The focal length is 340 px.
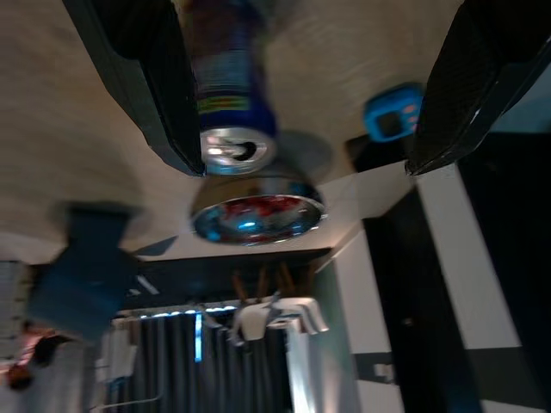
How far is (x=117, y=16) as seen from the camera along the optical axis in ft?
0.202

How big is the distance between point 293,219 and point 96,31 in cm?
45.1

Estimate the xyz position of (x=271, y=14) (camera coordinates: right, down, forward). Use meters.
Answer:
(-0.004, -0.147, 0.252)

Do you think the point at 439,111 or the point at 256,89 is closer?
the point at 439,111

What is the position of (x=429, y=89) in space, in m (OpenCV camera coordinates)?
(0.042, -0.034, 0.094)

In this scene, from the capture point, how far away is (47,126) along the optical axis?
0.328 meters

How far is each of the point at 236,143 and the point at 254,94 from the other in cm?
3.5

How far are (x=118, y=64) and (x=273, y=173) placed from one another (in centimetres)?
33.5

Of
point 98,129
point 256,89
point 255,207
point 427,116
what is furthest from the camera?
point 255,207

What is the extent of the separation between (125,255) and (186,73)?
469 mm

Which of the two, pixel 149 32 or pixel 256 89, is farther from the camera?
pixel 256 89

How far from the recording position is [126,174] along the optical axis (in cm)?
43.6

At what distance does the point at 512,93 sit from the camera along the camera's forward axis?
0.233 ft

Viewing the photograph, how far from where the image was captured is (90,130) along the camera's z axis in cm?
34.1

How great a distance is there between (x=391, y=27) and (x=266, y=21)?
101mm

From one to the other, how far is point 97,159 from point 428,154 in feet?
1.295

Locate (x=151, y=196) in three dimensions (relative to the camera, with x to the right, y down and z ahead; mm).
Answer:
(-186, -24, 503)

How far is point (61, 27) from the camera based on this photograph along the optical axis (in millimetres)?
228

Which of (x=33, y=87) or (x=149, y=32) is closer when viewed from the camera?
(x=149, y=32)

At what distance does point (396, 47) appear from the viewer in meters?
0.295

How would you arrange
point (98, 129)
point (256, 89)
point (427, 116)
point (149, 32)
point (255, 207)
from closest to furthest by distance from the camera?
point (149, 32), point (427, 116), point (256, 89), point (98, 129), point (255, 207)

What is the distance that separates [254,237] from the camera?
510 mm

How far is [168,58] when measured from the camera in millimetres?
74
